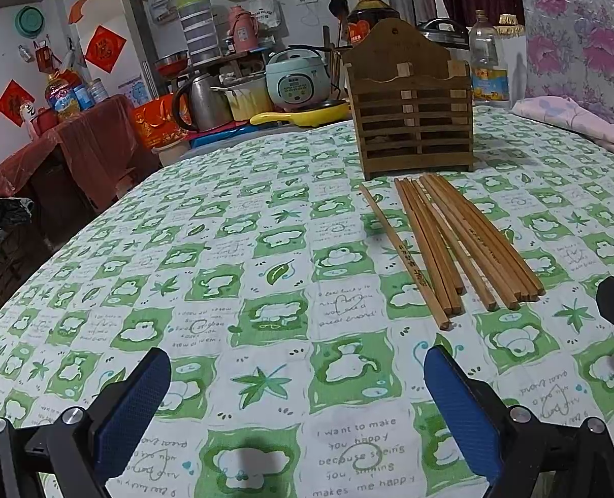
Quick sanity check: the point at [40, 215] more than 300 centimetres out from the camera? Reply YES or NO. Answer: NO
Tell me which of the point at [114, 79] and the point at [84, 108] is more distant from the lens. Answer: the point at [114, 79]
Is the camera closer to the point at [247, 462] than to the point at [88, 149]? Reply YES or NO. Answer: YES
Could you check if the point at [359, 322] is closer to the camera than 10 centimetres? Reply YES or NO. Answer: NO
